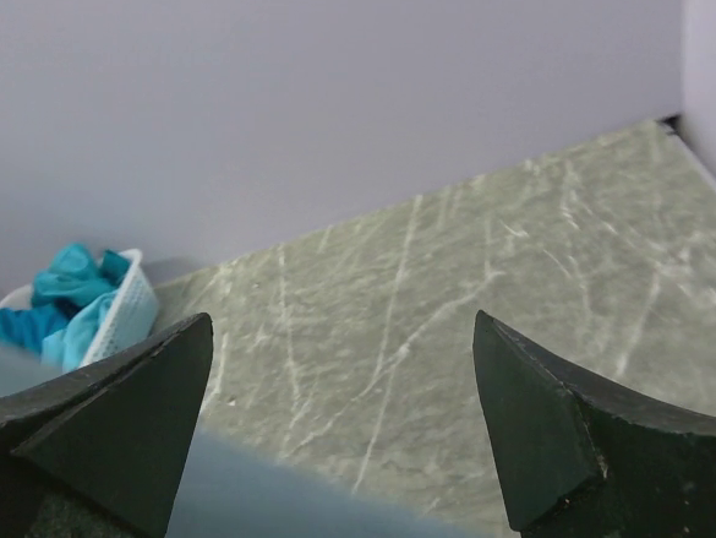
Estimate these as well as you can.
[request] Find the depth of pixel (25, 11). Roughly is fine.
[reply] 56 cm
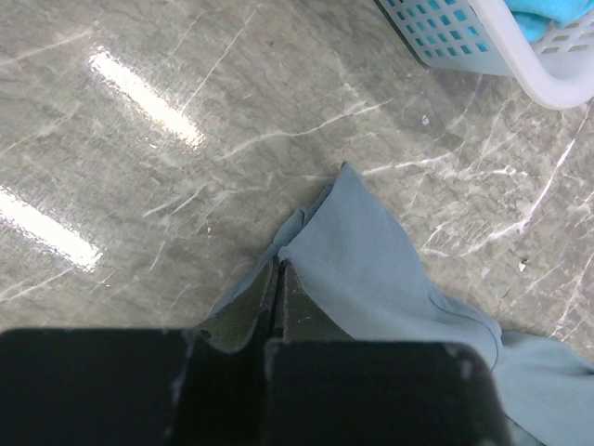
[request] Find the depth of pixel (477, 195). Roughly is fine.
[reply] 30 cm
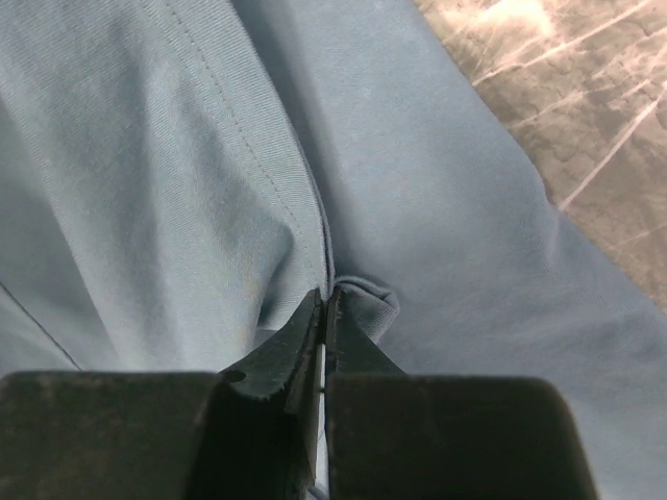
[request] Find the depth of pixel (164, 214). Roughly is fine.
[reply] 15 cm
